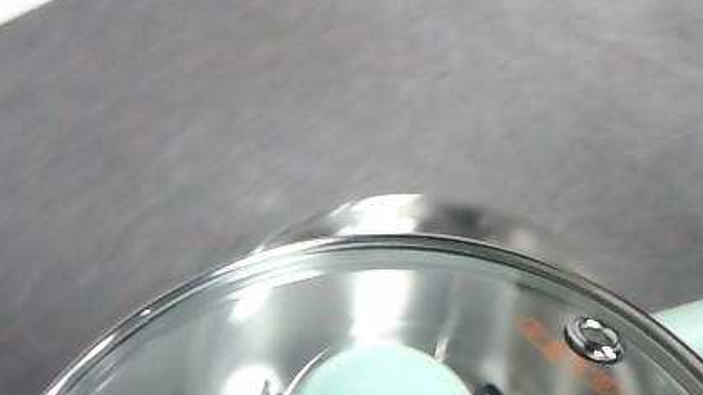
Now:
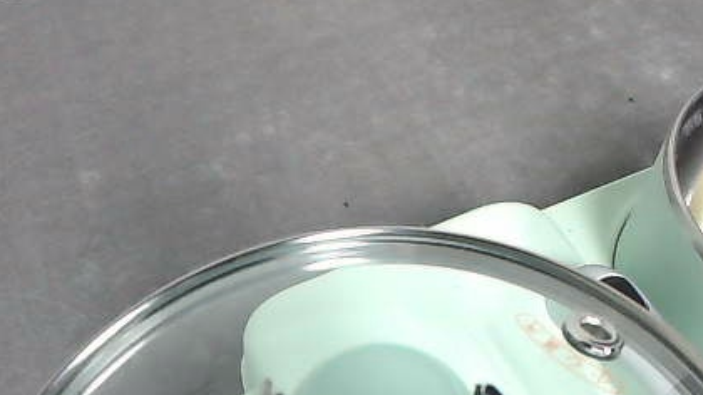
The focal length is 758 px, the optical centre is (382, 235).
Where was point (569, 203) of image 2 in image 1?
out of view
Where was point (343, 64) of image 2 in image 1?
out of view
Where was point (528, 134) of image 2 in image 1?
hidden
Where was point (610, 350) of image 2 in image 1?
moved
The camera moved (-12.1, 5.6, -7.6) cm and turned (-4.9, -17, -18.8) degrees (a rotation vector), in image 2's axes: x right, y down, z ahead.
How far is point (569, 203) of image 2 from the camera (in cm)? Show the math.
Match in image 1: out of view, so can't triangulate
Depth by eye ~ 40.9 cm
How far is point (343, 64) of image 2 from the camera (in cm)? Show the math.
Match in image 1: out of view, so can't triangulate
Depth by eye ~ 55.1 cm
